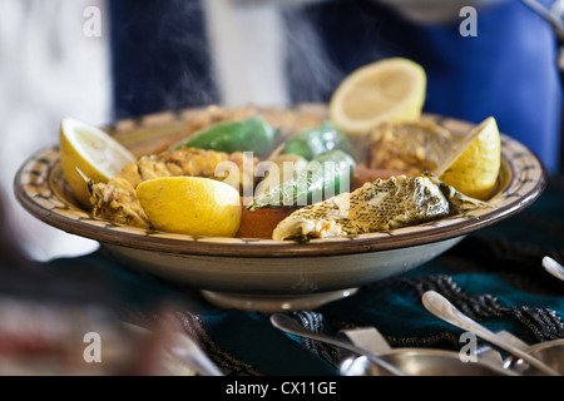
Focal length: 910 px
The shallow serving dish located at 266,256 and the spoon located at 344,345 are seven centimetres apart.
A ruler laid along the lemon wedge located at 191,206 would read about seven centimetres.
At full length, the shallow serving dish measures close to thirty-four centimetres.
